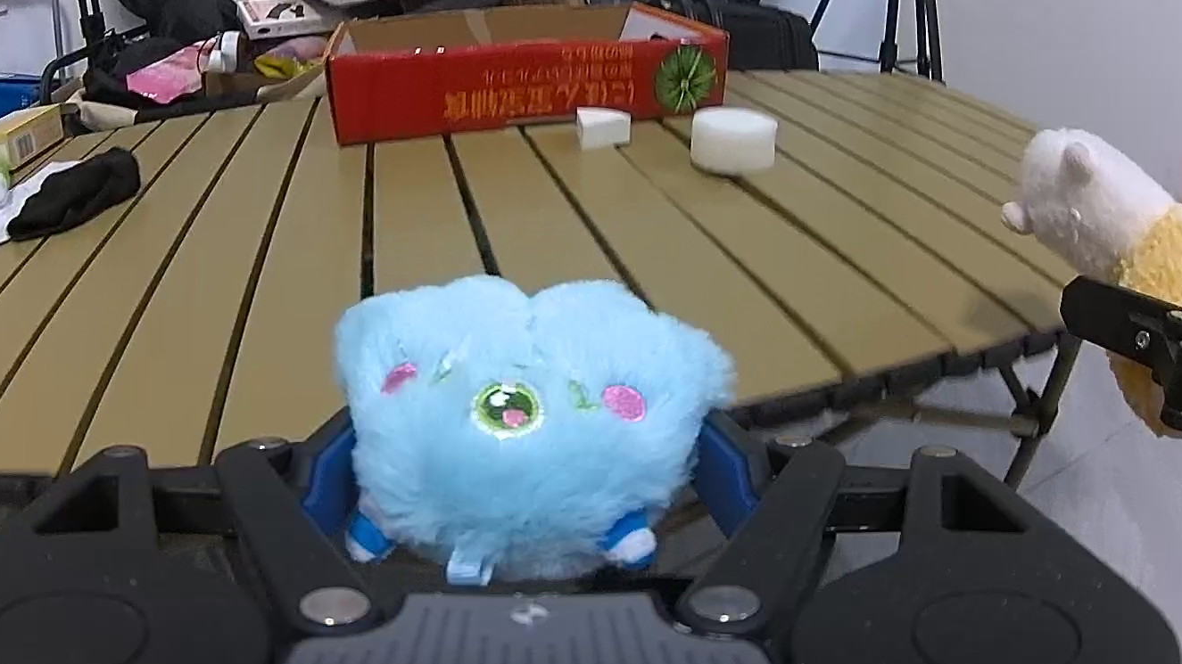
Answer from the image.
In the picture, is moving to the yellow plush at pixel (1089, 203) from the centre a move away from or towards the left edge?
[1] towards
[2] away from
=> 2
Which fits the blank to make this false, farther from or closer to: 'the blue plush toy is ___ the camera than the yellow plush'?
[1] farther from
[2] closer to
=> 1
Comparing closeness to the camera, which of these claims is accurate: the blue plush toy is nearer or the yellow plush is nearer?
[1] the yellow plush is nearer
[2] the blue plush toy is nearer
=> 2
If y counts upward from the bottom of the image, does max(y of the yellow plush, y of the blue plush toy) equal the y of the yellow plush?
[1] yes
[2] no
=> 1
To list the yellow plush ahead of the blue plush toy when naming things across the image from one edge to the other, which edge, left or right, do you begin at?
[1] left
[2] right
=> 2
